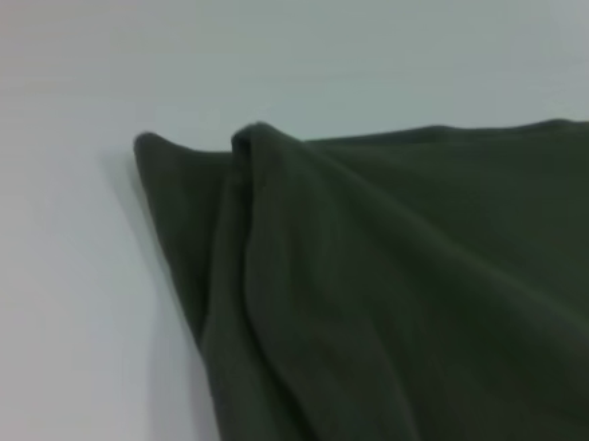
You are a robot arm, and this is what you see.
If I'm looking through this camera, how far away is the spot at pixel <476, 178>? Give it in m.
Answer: about 0.346 metres
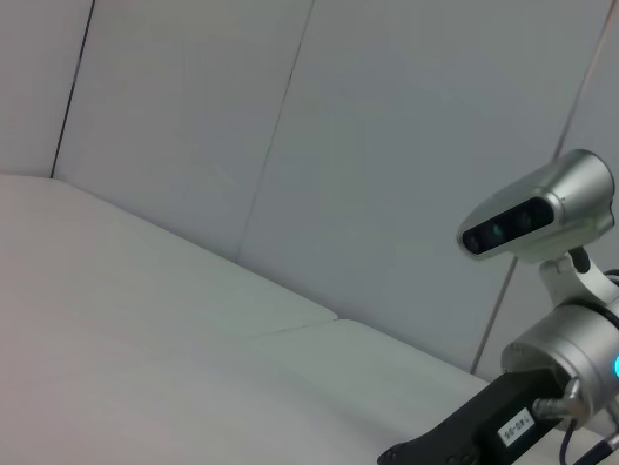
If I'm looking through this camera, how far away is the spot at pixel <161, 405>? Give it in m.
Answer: about 0.544 metres
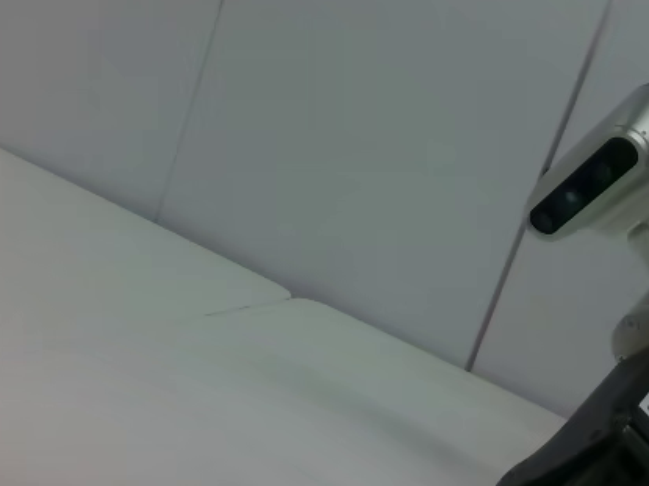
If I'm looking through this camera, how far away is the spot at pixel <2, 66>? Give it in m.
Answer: about 1.133 metres
